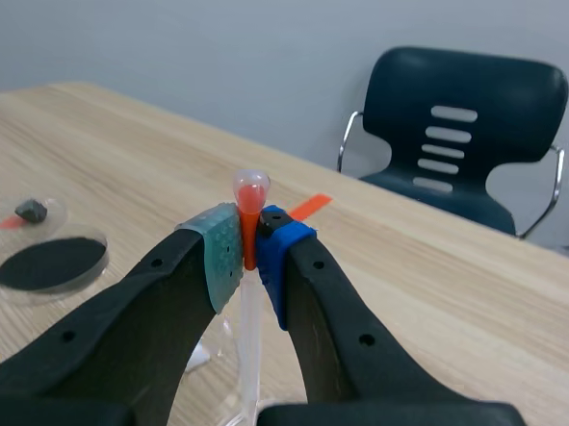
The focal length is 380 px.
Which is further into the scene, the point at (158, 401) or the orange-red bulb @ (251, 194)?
the orange-red bulb @ (251, 194)
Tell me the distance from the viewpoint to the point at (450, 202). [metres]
1.03 meters
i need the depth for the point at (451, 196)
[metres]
1.04 meters
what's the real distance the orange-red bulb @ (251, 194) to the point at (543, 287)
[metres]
0.33 meters
